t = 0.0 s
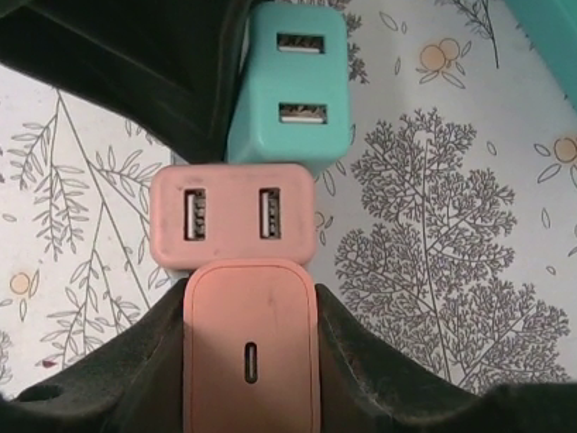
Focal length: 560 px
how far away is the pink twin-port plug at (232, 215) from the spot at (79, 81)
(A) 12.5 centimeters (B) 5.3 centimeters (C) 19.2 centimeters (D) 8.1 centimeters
B
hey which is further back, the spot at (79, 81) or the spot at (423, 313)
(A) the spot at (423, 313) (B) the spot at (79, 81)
A
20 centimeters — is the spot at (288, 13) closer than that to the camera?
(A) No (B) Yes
B
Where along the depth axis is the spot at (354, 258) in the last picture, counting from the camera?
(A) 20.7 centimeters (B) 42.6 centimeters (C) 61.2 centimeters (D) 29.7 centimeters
A
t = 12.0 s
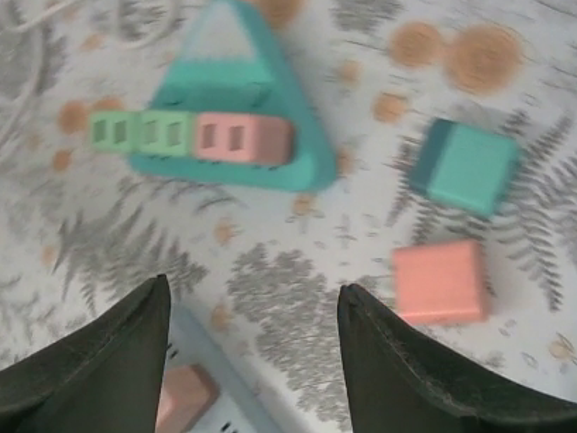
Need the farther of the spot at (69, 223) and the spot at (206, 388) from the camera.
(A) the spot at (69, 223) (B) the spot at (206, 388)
A
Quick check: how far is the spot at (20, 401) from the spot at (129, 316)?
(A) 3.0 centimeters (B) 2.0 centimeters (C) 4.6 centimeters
C
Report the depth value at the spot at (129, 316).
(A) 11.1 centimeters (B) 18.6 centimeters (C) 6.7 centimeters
A
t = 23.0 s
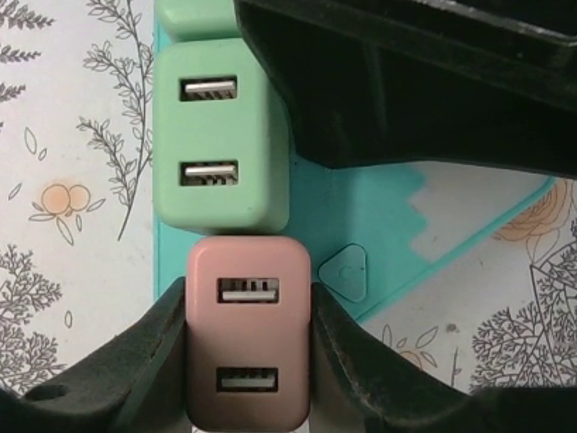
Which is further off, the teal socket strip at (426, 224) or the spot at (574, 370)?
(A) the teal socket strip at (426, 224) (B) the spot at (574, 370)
B
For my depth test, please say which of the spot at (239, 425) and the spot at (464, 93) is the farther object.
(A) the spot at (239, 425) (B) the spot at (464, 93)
B
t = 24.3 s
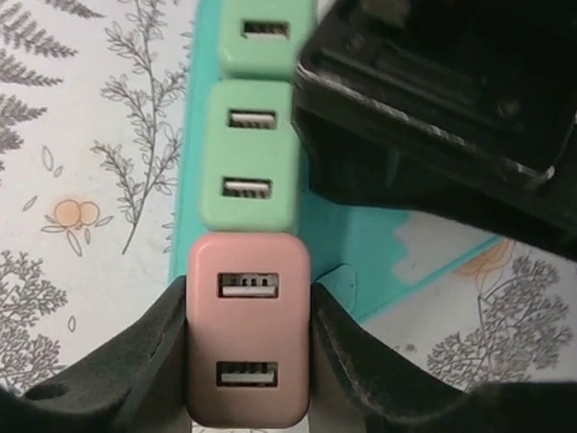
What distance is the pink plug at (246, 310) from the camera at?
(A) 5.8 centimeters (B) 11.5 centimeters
B
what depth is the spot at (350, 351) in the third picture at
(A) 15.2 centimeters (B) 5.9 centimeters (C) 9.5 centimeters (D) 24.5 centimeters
C
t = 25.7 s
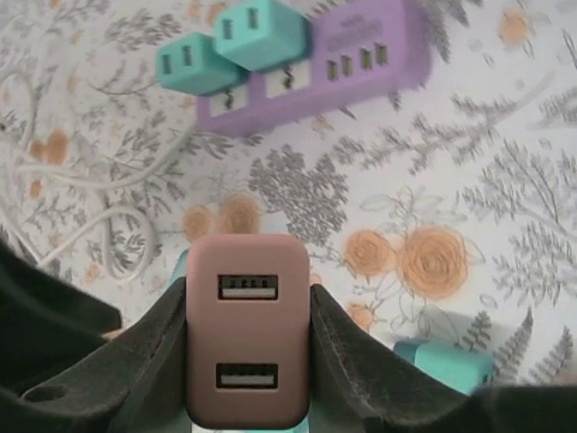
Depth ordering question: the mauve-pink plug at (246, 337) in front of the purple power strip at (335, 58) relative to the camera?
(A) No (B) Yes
B
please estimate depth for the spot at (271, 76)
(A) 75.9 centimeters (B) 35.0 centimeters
B
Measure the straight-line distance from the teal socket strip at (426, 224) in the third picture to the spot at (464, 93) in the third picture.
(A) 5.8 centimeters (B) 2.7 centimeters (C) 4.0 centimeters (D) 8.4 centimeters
A
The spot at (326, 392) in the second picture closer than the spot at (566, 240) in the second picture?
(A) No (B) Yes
A
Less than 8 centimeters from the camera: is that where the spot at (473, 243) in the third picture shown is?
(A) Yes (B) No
B
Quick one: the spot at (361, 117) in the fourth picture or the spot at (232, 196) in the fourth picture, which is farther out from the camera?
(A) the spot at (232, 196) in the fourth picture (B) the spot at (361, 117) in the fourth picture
A
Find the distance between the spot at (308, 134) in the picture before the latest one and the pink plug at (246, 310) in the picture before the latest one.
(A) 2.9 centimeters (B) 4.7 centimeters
B
